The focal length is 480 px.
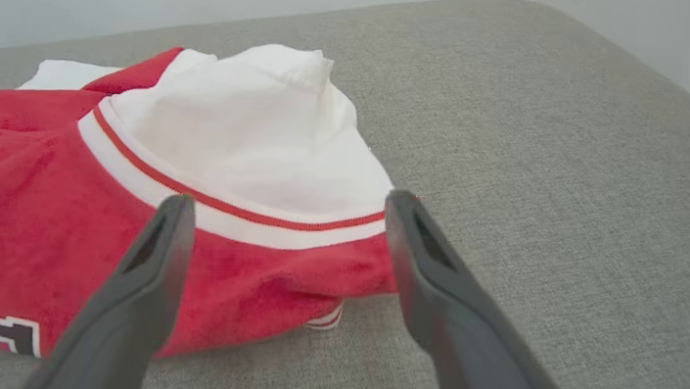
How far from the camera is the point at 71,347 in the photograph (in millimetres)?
68

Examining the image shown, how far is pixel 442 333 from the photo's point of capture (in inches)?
3.16

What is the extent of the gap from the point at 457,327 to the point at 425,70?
0.285 metres

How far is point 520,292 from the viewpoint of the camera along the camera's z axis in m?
0.203

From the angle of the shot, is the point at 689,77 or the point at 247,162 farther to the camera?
the point at 689,77

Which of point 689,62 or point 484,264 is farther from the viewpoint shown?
point 689,62

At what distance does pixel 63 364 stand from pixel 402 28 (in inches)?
15.18

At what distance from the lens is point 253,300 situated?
0.161 metres

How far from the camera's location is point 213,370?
17.6 cm

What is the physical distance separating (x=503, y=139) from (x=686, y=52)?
65.7 centimetres

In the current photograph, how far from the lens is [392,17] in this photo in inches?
17.11

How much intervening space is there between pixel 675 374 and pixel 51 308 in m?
0.233

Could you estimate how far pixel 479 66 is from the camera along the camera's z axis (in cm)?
34.7

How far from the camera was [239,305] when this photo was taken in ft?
0.525

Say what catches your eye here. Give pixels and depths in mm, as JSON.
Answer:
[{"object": "white sleeve", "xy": [248, 127], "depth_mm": 188}]

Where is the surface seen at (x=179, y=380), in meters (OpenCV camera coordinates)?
(-0.061, 0.069, 0.173)

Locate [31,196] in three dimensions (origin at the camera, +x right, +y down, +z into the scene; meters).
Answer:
(-0.123, 0.001, 0.180)

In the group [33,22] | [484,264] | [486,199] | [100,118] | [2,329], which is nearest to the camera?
[2,329]
